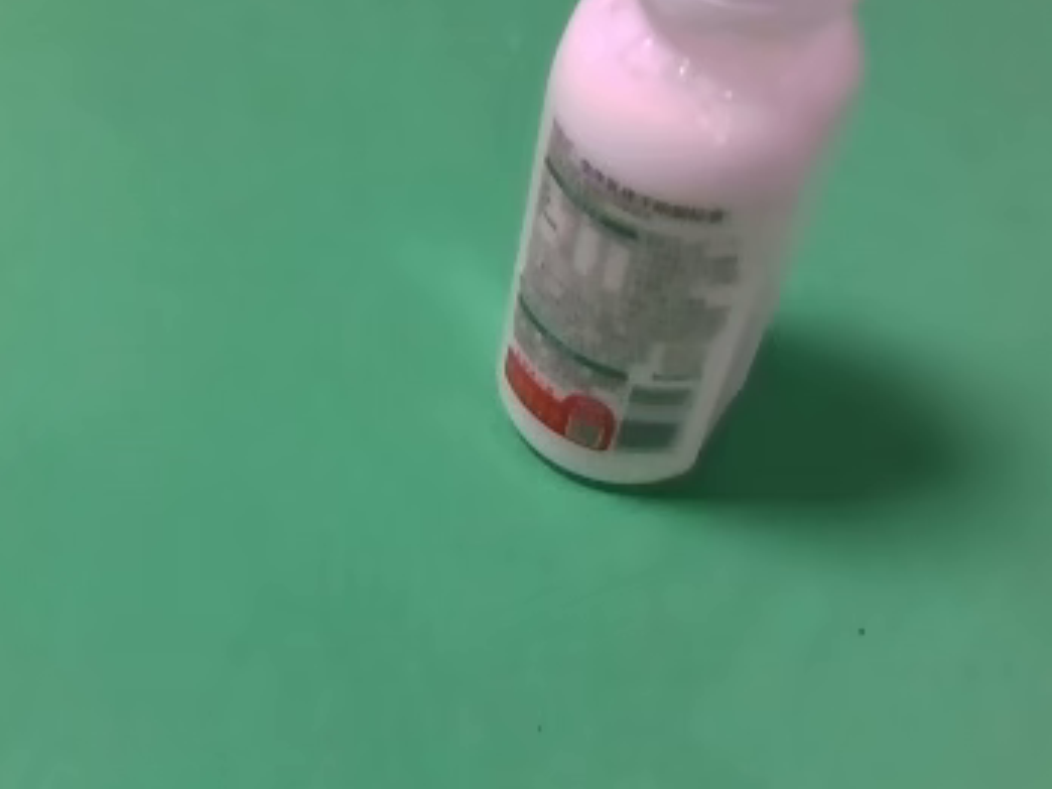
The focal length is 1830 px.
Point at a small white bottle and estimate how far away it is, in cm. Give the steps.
Location: (708, 52)
Opposite edges: (551, 84), (805, 181)
Size in the image = √((805 - 551)² + (181 - 84)²) = 272 px
Actual size ≈ 4.5 cm
Depth = focal length × actual size / size in the image = 1830 × 4.5 / 272 = 30.3 cm
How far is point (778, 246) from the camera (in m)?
0.32
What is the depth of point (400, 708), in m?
0.35
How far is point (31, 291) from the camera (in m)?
0.42
